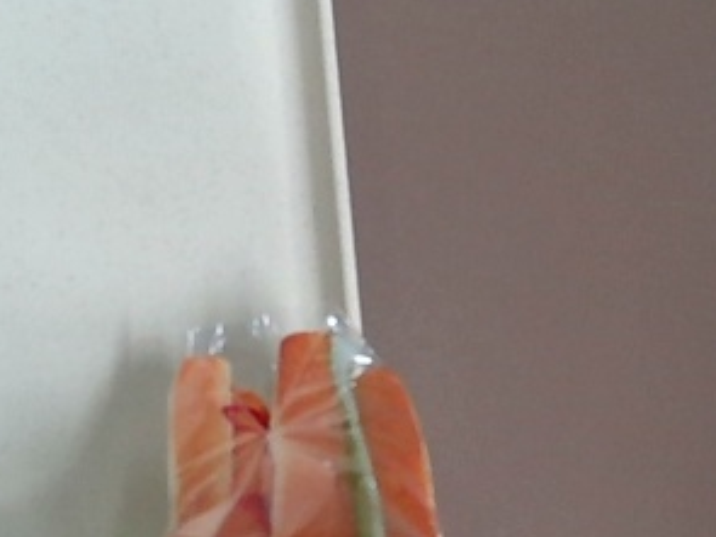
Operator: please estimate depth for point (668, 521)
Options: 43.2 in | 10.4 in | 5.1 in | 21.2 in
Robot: 10.4 in
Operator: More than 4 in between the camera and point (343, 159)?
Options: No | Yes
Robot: Yes
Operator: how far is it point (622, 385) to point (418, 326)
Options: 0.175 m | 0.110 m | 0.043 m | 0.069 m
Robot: 0.069 m
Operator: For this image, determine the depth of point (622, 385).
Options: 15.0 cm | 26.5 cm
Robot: 26.5 cm
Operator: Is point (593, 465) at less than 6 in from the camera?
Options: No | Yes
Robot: No
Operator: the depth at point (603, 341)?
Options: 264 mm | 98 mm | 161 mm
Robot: 264 mm
